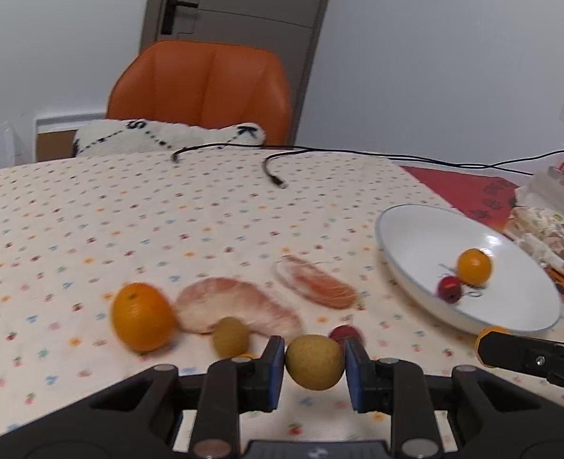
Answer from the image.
1. I want to know how far the brown fruit at (314, 362) is from the white plate at (415, 229).
About 10.9 in.
2. How far are the orange chair at (201, 85) and the surface at (220, 450) from each other?
About 37.1 in.
3. Give me the range from the camera to the surface at (428, 221).
About 14.8 in.
4. what is the distance from camera to the orange chair at (201, 85) minus the distance to the brown fruit at (314, 362)
About 29.4 in.
5. Please tell me the depth of the white plate at (415, 229) as seen from the camera.
About 14.4 in.
6. How far do you reckon the surface at (199, 352) is from the floral tablecloth at (82, 229)?
About 7.2 in.
